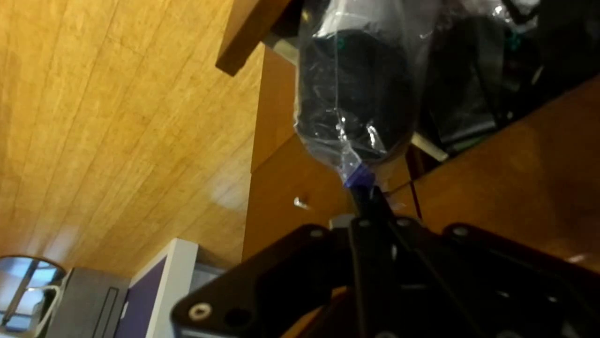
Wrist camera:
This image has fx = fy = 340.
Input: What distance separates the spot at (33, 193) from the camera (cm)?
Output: 200.9 cm.
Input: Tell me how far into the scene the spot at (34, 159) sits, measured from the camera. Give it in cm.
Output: 177.5 cm.
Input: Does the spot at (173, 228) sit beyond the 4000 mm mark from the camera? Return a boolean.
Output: False
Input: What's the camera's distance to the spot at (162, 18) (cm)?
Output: 120.3 cm.
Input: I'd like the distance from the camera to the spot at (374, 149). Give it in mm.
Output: 148 mm.
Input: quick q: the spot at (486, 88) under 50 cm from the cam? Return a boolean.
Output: True
